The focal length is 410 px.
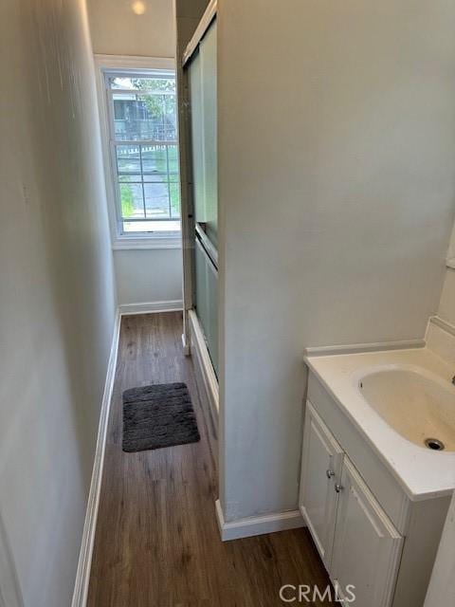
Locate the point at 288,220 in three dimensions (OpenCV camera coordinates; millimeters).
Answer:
(207, -280, 1387)

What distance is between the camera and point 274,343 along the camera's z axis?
1532 mm

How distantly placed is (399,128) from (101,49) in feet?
10.0

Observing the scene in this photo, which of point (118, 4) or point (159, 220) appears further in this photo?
point (159, 220)

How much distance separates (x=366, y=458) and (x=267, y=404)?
19.1 inches

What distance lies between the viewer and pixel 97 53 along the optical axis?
11.2 feet

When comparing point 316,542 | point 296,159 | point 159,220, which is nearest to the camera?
point 296,159

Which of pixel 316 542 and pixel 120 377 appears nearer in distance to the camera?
pixel 316 542

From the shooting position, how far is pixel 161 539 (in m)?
1.79

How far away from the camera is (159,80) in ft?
12.3

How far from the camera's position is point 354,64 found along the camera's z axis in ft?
4.17

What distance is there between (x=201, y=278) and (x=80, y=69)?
56.9 inches

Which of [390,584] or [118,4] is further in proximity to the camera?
[118,4]

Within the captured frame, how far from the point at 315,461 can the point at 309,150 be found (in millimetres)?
1124

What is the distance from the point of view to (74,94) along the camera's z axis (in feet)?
7.07

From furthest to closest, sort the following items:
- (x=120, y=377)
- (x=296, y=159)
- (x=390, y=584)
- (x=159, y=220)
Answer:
(x=159, y=220) → (x=120, y=377) → (x=296, y=159) → (x=390, y=584)

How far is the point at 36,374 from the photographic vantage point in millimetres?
1146

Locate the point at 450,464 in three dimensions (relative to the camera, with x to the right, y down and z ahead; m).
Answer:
(0.57, 0.41, 1.05)

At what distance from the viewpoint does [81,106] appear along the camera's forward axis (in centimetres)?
238

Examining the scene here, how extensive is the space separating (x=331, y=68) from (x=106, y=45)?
2928 mm

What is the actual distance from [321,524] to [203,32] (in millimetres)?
2242

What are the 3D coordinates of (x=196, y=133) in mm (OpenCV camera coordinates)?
(-191, -1054, 2543)

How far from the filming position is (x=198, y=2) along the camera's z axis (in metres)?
2.54
